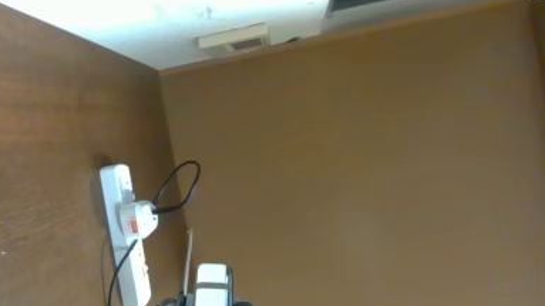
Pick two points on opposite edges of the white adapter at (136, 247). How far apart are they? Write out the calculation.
Physical size ≈ 20.3 cm
Endpoints: (123, 165), (146, 304)
Size in pixels = √((146 − 123)² + (304 − 165)²) = 141 px
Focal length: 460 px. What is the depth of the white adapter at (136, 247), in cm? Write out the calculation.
Depth = focal length × physical size ÷ size in pixels = 460 × 20.3 ÷ 141 = 66.2 cm
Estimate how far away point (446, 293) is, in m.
0.934
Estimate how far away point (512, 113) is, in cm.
89.8
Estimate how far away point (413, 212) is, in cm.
94.1
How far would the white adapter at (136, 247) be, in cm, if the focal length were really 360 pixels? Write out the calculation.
Depth = focal length × physical size ÷ size in pixels = 360 × 20.3 ÷ 141 = 51.8 cm
